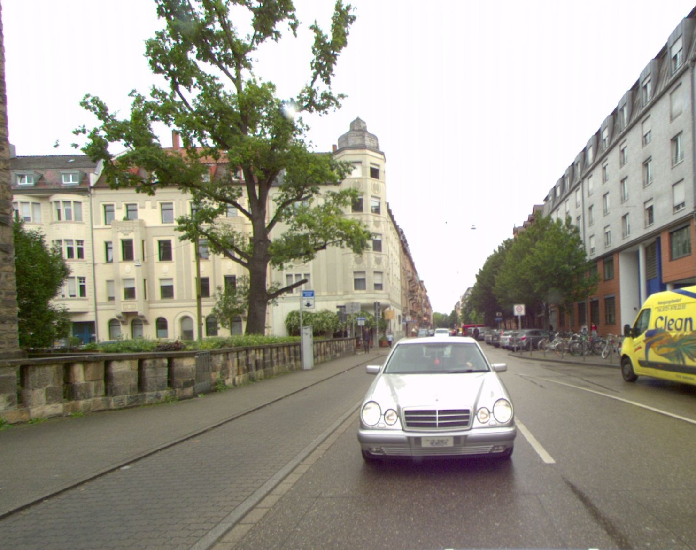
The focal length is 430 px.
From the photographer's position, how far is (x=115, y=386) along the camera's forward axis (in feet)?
30.8

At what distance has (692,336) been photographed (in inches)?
289

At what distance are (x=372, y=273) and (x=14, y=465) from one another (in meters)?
35.4

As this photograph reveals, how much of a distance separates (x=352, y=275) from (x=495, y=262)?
24.9 metres

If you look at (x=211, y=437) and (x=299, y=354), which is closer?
(x=211, y=437)

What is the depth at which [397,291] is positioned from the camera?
5726cm

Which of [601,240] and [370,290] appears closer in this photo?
[601,240]

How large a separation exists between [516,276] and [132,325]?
122 ft

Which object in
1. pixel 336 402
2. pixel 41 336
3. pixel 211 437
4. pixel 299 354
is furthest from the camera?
pixel 299 354

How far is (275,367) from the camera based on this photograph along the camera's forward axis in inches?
612

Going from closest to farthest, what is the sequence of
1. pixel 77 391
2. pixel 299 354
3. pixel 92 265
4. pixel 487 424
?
pixel 487 424, pixel 77 391, pixel 299 354, pixel 92 265

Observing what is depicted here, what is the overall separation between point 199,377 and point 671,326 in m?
11.4

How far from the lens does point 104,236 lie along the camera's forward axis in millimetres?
47852

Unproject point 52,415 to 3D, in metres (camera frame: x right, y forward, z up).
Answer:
(-4.90, 8.58, -2.51)

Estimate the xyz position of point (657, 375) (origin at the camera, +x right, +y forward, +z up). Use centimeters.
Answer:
(741, 864, -231)

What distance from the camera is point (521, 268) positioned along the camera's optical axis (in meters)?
39.1

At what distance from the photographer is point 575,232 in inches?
1303

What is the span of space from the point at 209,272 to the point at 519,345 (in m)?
30.8

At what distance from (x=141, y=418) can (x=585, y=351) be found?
15528 mm

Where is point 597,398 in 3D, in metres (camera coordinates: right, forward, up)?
(5.84, 8.68, -2.81)

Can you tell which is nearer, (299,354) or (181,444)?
(181,444)

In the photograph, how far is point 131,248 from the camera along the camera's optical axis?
2044 inches

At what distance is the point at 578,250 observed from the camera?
1322 inches
